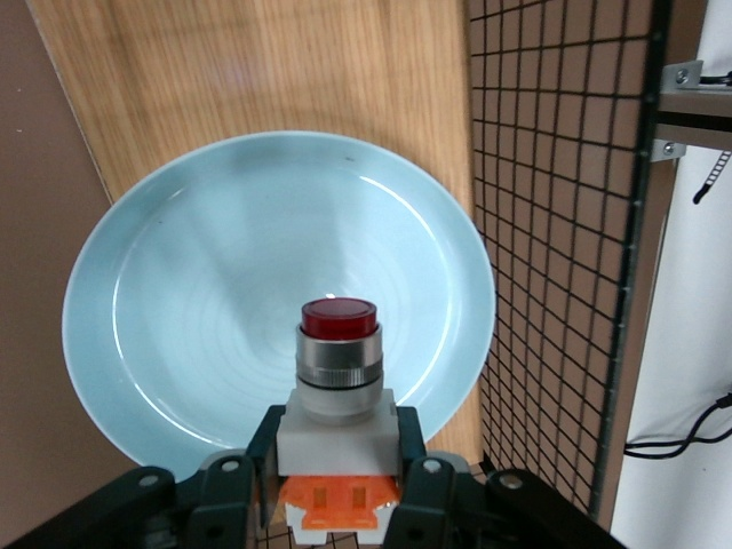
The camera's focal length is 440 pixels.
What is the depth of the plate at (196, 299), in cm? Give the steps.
True span ≈ 17.6 cm
Edges: (63, 331), (488, 263)
Apparent span = √((488 − 63)² + (331 − 263)²) = 430 px
Distance = focal length × true span ÷ apparent span = 440 × 17.6 ÷ 430 = 18.0 cm
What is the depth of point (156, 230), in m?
0.175
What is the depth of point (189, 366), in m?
0.208
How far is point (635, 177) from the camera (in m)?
0.119
